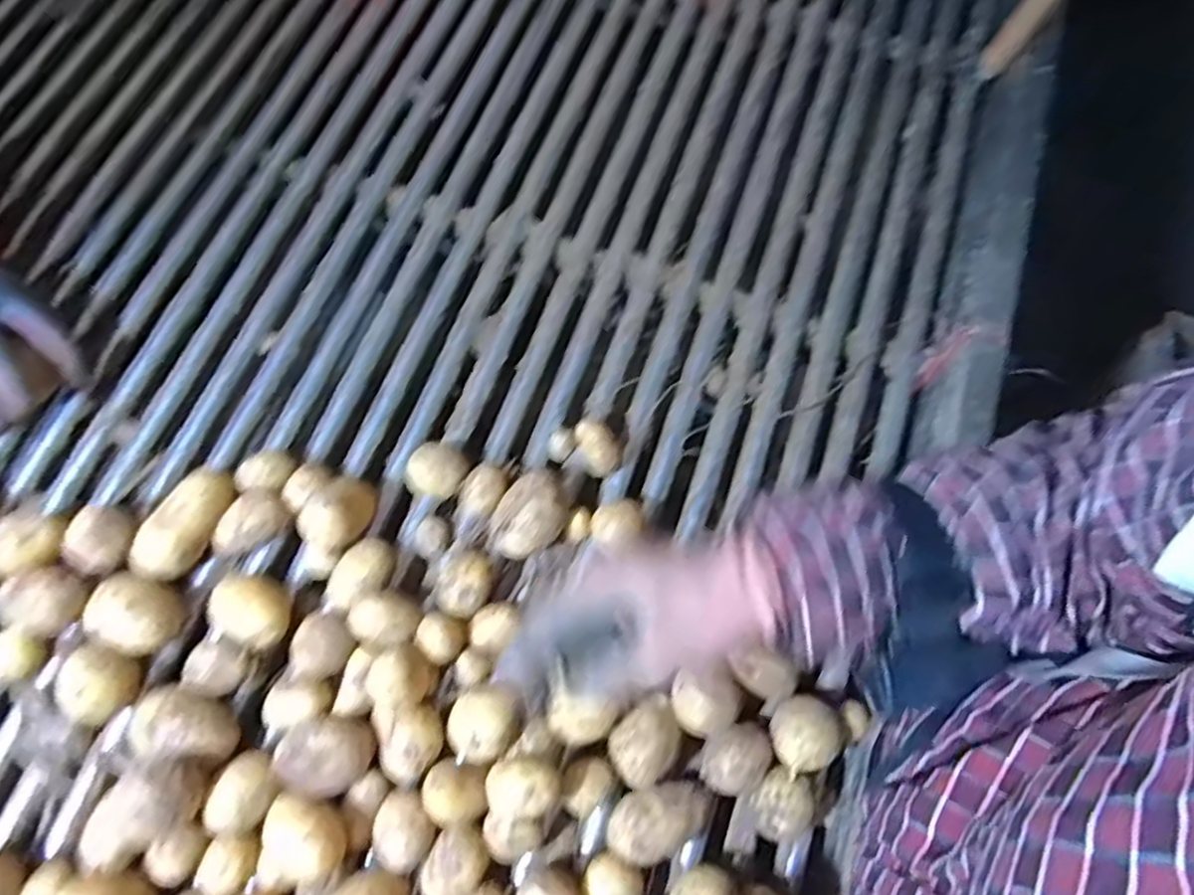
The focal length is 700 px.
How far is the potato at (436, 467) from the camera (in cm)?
50.0
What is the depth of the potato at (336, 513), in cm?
47.7
